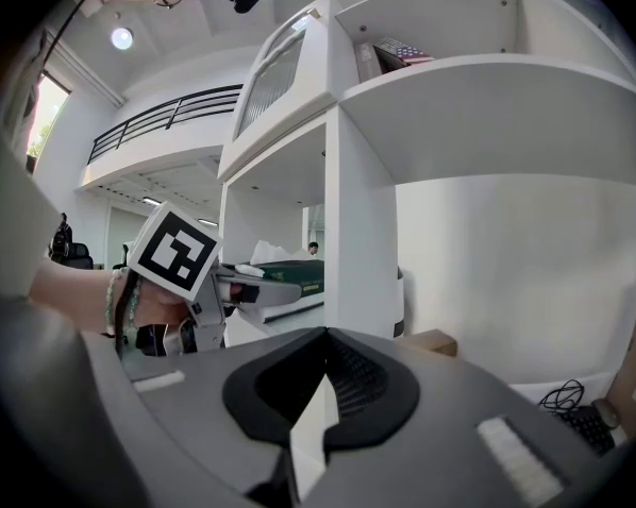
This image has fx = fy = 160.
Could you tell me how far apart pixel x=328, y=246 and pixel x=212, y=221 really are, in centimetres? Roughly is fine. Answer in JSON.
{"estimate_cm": 657}

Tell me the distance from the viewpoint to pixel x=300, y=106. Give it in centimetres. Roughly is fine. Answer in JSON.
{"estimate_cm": 14}

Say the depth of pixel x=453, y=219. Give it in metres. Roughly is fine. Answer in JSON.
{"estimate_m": 0.67}

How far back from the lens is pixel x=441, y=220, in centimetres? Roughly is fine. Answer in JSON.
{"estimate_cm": 76}

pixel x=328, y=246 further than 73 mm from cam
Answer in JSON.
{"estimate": true}

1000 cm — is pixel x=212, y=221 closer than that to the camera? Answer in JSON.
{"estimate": true}

